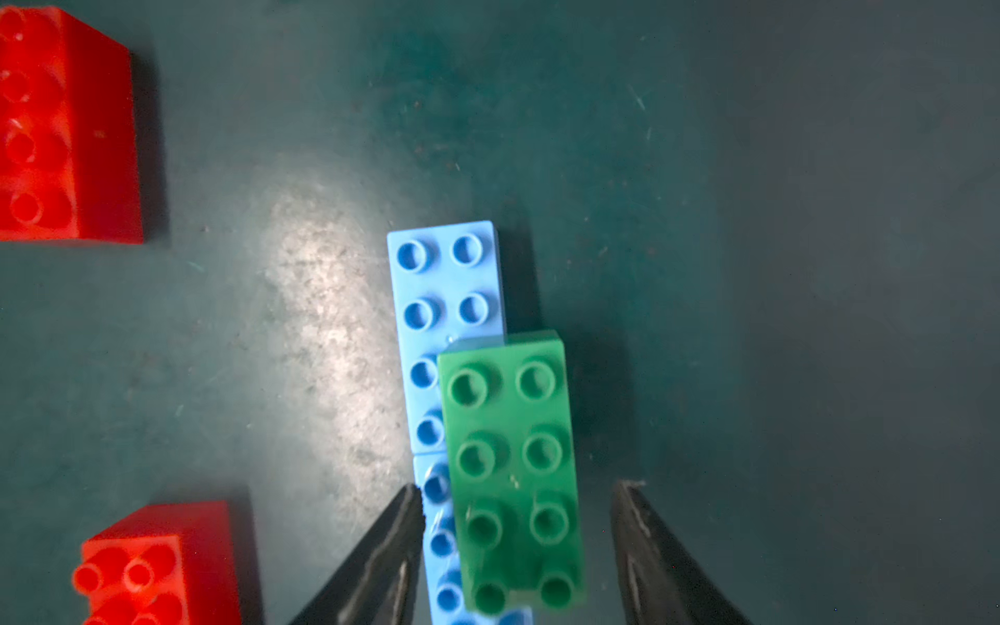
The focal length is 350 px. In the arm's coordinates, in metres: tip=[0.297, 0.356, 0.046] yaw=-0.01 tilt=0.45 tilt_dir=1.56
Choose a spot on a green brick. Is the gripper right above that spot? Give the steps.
Green brick: pixel (511, 464)
Where the gripper would land: (505, 508)
Error right in the picture ~ 0.002 m
Error up in the picture ~ 0.014 m
Picture right, in the arm's axes = (cos(yaw), sin(yaw)) = (cos(-0.01), sin(-0.01)) = (1.000, -0.010)
Picture up, in the arm's axes = (-sin(yaw), cos(yaw)) = (0.010, 1.000)
Move = error right * picture right + error up * picture up = 0.002 * (1.000, -0.010) + 0.014 * (0.010, 1.000) = (0.002, 0.014) m
New position = tip + move = (0.297, 0.356) + (0.002, 0.014) = (0.299, 0.370) m
Length of the move = sqrt(0.002**2 + 0.014**2) = 0.014 m
Lined up (within 0.02 m)? 0.014 < 0.02, so yes
